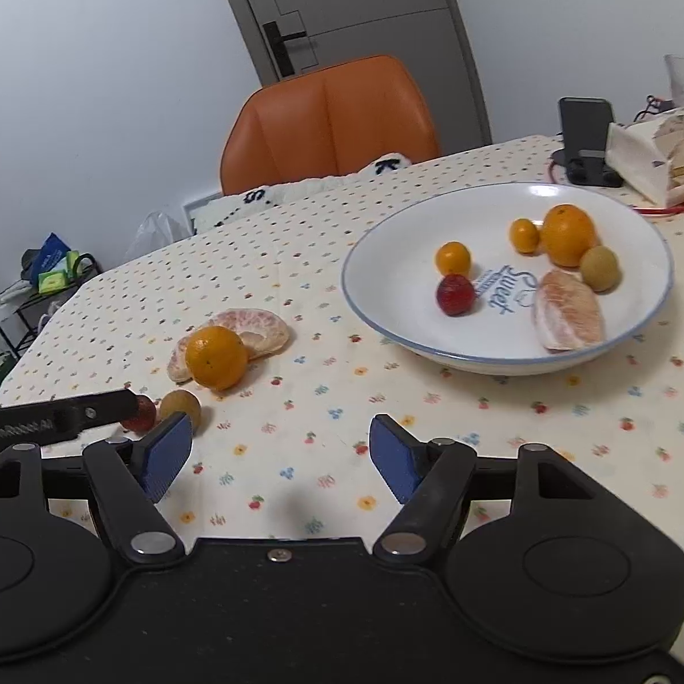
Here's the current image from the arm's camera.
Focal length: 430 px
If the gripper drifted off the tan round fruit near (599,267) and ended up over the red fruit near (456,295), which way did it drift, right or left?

left

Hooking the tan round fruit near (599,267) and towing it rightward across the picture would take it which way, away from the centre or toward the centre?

away from the centre

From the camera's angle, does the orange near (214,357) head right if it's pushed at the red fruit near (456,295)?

yes

